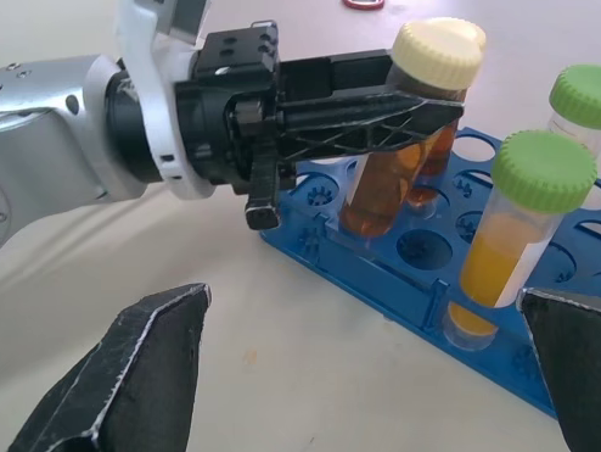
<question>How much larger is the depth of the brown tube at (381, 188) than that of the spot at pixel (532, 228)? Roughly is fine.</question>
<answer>6 cm</answer>
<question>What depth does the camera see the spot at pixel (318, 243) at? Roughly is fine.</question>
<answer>27 cm</answer>
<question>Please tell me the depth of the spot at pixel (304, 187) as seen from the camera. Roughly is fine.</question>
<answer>27 cm</answer>
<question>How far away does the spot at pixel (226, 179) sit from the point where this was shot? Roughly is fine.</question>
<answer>22 cm</answer>
